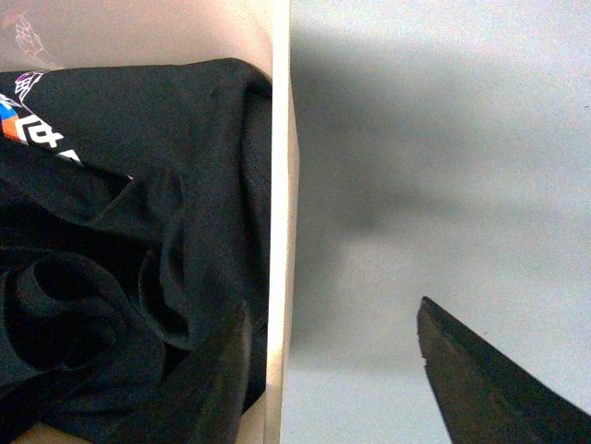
Input: From where this photo was taken, how far away is pixel [82, 191]? Reply in plain English.
Output: The camera is 24.5 cm from pixel [82, 191].
Input: Compute the depth of pixel [556, 217] in camera coordinates. Reply in plain English.
Output: It's roughly 27.3 cm from the lens.
Input: What's the depth of pixel [131, 130] in this frame? Reply in plain English.
Output: It's roughly 21.3 cm from the lens.
Input: What's the as-the-crow-flies distance from pixel [401, 302] to pixel [556, 217]? Reply in plain English.
Output: 13.1 cm or so.
